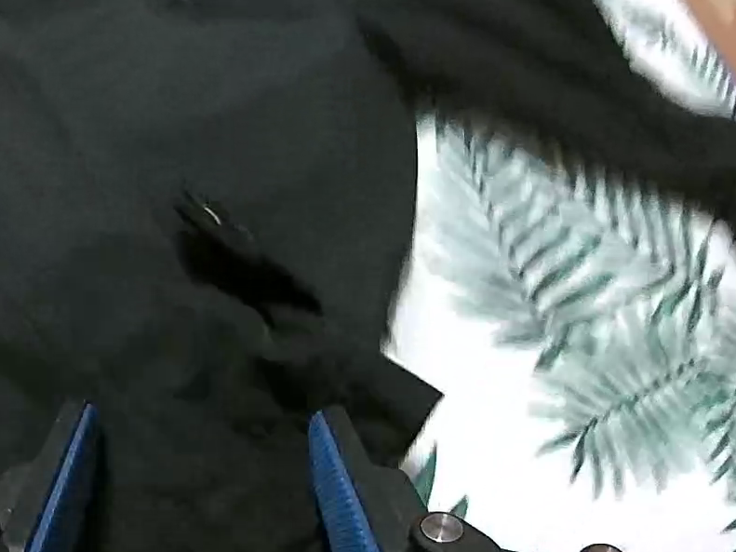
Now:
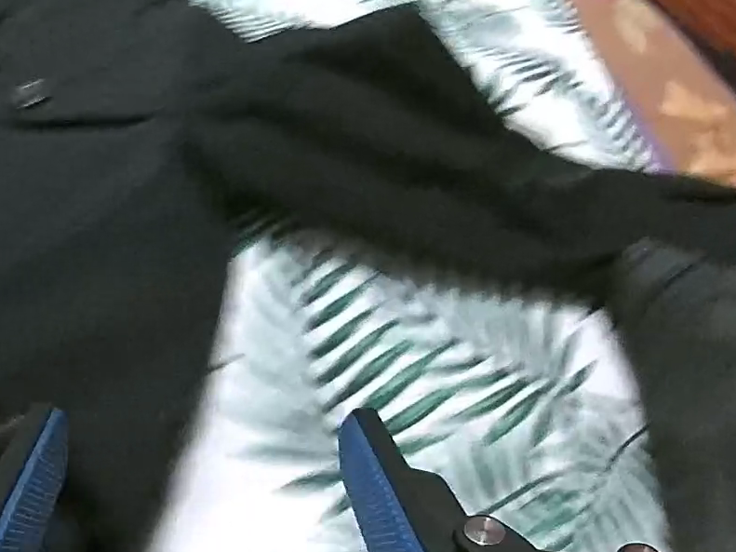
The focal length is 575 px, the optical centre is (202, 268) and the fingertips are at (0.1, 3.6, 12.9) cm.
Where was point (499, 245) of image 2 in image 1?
[635, 147]
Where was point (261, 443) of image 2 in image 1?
[470, 300]
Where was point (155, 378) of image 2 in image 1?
[370, 231]
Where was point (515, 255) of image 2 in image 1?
[650, 158]
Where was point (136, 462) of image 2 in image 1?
[364, 302]
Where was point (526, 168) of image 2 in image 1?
[653, 91]
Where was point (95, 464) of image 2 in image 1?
[329, 301]
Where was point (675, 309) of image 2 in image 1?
out of view
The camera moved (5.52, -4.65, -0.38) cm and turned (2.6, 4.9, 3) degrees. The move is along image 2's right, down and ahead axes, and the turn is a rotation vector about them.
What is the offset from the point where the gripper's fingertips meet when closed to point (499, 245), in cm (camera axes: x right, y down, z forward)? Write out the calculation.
Match in image 1: (635, 147)
Lens distortion: too large to triangulate
Depth by eye ≈ 23.6 cm
Right of the camera ≈ 13.5 cm
Down from the camera ≈ -1.0 cm
From the fingertips = (right, down, depth) − fingertips = (13.5, -1.0, 23.6) − (0.1, 3.6, 12.9) = (13.4, -4.6, 10.7) cm
Would closing now pinch that exact spot? no
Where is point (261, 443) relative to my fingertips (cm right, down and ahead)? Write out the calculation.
Match in image 1: (470, 300)
Lens distortion: too large to triangulate
Depth by eye ≈ 19.2 cm
Right of the camera ≈ 2.1 cm
Down from the camera ≈ 6.1 cm
From the fingertips = (right, down, depth) − fingertips = (2.1, 6.1, 19.2) − (0.1, 3.6, 12.9) = (2.0, 2.5, 6.3) cm
Would closing now pinch that exact spot? no
